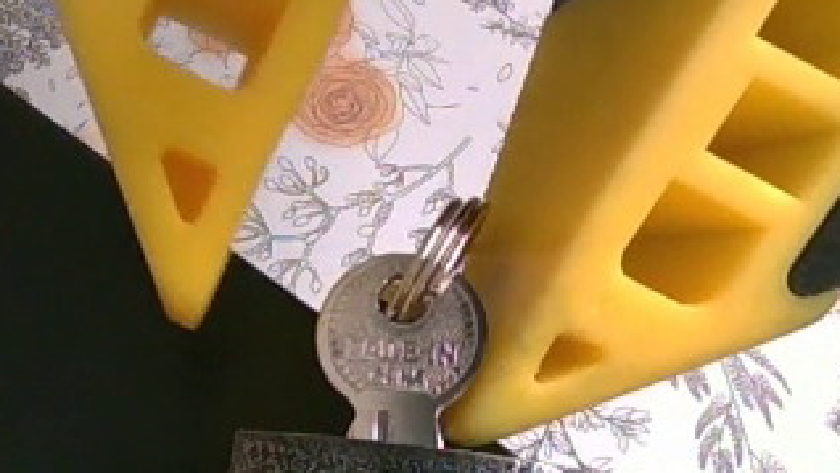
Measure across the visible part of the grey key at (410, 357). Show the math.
True size ≈ 1.5 cm
Endpoints: (319, 321), (468, 381)
Size in pixels = √((468 - 319)² + (381 - 321)²) = 161 px
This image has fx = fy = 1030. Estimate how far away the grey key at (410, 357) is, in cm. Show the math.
Distance from the camera = focal length · true size / size in pixels = 1030 · 1.5 / 161 = 9.6 cm
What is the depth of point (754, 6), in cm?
8.9
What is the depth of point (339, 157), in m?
0.352
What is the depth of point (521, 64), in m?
0.380
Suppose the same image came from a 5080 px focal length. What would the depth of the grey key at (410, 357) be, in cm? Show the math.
Distance from the camera = focal length · true size / size in pixels = 5080 · 1.5 / 161 = 47.3 cm
